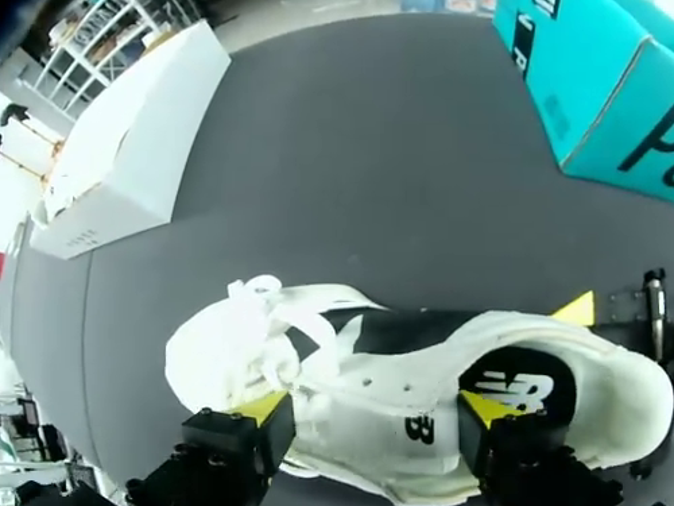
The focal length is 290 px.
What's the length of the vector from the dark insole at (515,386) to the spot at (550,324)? Best guess: 2.0 inches.
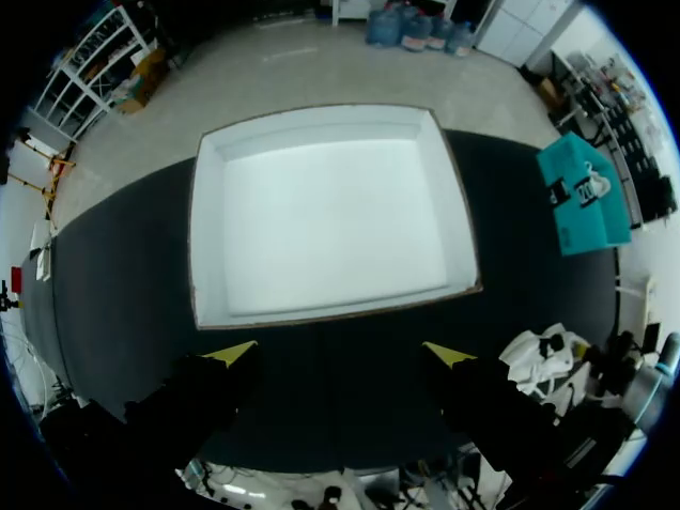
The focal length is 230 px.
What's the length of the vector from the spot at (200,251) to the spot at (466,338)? Best guess: 18.0 inches.
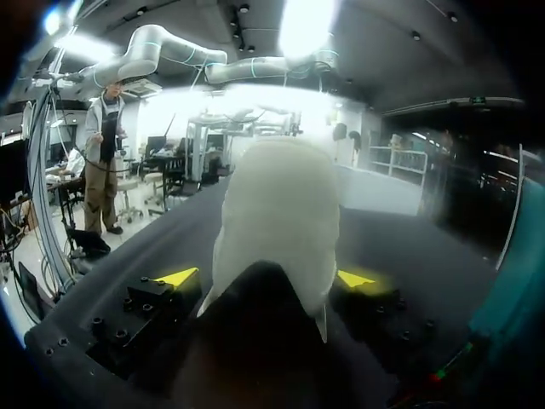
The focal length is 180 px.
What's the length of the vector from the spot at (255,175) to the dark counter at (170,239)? Best guess: 7.6 inches.
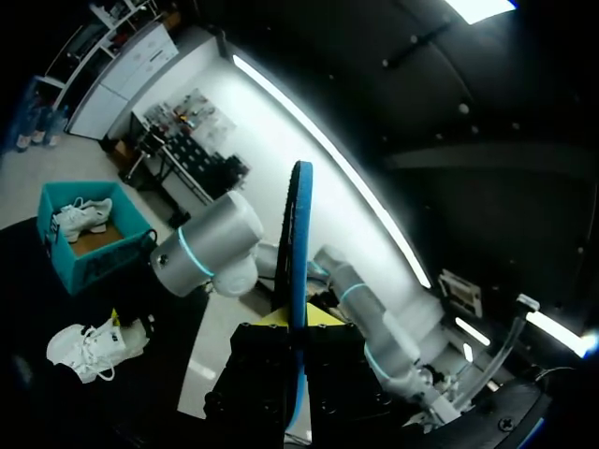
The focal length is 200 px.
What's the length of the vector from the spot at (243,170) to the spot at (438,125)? Best guess: 101.8 inches.
